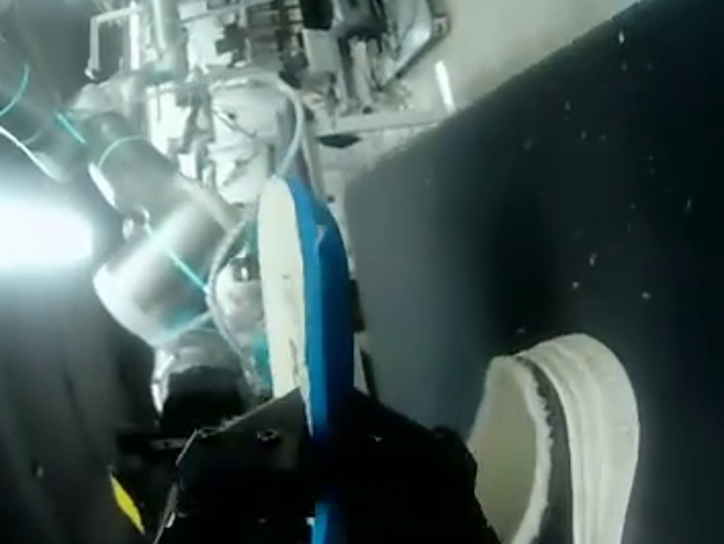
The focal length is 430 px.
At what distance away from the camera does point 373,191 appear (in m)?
0.531

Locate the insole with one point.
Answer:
(307, 348)

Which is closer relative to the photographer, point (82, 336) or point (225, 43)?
point (225, 43)

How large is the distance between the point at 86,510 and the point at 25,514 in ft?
3.959

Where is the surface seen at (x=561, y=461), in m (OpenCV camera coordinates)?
(0.088, 0.083, 0.161)

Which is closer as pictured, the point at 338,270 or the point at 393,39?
the point at 338,270

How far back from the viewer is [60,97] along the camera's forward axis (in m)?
0.496

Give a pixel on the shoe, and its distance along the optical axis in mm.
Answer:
[569, 471], 162 mm

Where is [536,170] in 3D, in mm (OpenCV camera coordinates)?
(94, -52, 212)

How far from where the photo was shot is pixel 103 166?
0.491 metres

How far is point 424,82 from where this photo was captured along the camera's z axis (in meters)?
1.915

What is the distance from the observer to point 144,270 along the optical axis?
0.399 meters

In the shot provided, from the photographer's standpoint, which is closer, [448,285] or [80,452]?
[448,285]

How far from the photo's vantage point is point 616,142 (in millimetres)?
152

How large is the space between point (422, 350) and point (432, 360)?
2.7 centimetres

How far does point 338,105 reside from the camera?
3229 millimetres

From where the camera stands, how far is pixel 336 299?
0.325ft

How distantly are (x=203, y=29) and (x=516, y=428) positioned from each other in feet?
14.014

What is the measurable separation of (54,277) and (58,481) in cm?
211.2
